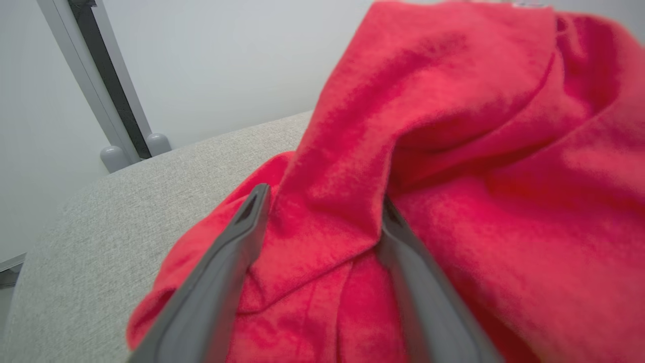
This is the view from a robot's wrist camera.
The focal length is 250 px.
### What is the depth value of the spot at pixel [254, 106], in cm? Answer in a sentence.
Looking through the camera, the spot at pixel [254, 106] is about 59.6 cm away.

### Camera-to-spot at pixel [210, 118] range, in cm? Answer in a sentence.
The z-distance from the camera to the spot at pixel [210, 118] is 54.8 cm.

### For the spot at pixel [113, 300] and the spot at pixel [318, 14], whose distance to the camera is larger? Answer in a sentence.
In this photo, of the spot at pixel [113, 300] and the spot at pixel [318, 14], the more distant one is the spot at pixel [318, 14].

